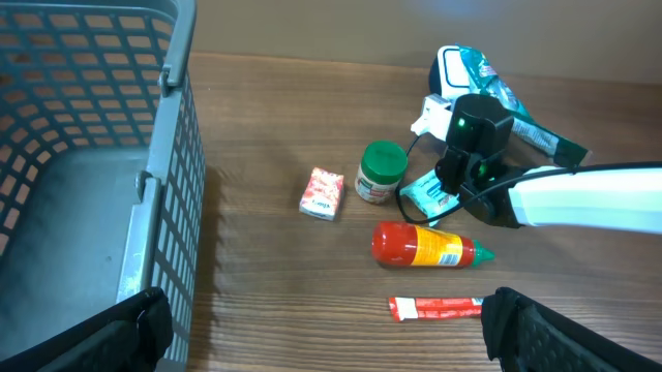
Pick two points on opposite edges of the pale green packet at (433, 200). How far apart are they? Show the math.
True size ≈ 6.5 cm
Opposite edges: (416, 180), (443, 211)
Size in pixels = √((443 - 416)² + (211 - 180)²) = 41 px
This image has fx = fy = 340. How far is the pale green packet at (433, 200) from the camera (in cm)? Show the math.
Depth = focal length × true size / size in pixels = 340 × 6.5 / 41 = 53.9 cm
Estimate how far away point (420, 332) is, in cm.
44.7
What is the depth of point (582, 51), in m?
0.722
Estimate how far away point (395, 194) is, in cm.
56.1
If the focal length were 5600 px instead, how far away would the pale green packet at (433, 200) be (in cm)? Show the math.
Depth = focal length × true size / size in pixels = 5600 × 6.5 / 41 = 887.8 cm
